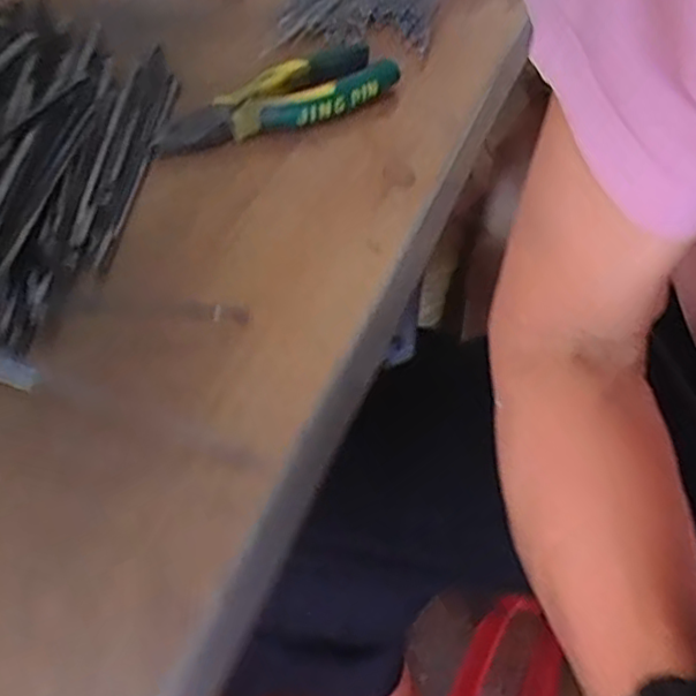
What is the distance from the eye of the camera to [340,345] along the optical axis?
33.7 centimetres

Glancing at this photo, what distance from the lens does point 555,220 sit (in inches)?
11.66

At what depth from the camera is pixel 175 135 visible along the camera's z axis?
17.04 inches

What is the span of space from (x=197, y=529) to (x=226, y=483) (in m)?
0.022

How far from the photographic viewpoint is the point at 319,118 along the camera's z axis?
451 millimetres

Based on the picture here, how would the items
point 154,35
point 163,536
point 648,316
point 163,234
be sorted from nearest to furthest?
point 163,536
point 648,316
point 163,234
point 154,35

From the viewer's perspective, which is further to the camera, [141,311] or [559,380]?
[141,311]

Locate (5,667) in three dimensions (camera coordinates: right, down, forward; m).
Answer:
(-0.110, 0.103, 0.239)

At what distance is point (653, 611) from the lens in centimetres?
24.3

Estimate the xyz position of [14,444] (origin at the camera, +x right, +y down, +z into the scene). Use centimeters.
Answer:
(-13.1, 3.8, 29.1)

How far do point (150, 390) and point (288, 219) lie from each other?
5.16 inches

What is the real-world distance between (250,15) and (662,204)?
416 mm

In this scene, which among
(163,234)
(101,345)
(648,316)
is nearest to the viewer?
(648,316)

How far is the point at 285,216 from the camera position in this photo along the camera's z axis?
402 mm

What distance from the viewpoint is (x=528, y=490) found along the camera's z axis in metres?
0.288

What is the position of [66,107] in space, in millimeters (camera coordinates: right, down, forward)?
(-162, -138, 428)

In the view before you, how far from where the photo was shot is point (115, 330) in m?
0.336

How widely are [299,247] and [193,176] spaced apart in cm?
8.4

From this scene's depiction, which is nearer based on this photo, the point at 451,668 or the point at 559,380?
the point at 559,380

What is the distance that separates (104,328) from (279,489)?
4.64 inches

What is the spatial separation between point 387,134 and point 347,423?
8.85 inches

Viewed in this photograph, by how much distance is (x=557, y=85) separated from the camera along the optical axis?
0.274 meters

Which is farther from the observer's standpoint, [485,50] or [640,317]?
[485,50]
